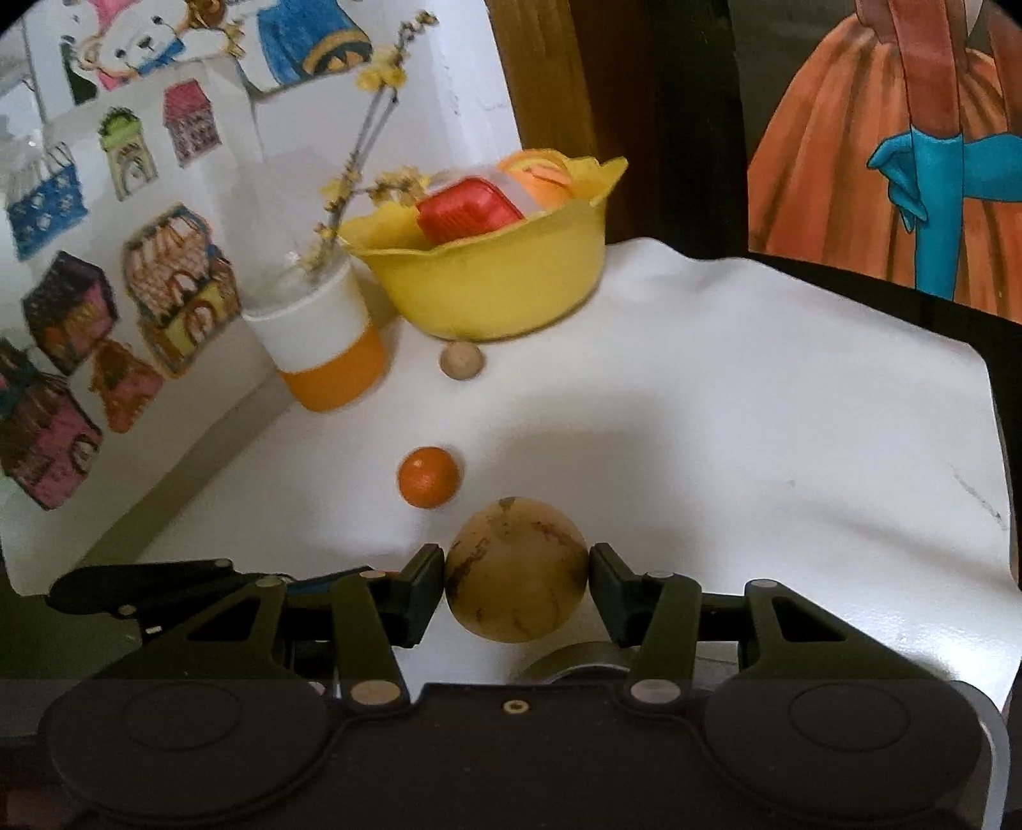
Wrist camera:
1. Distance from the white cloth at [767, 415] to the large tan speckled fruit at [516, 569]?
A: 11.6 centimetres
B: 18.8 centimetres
B
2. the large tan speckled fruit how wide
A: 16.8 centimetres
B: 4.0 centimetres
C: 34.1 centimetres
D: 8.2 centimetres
B
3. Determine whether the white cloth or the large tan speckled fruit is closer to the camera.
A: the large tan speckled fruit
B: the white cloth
A
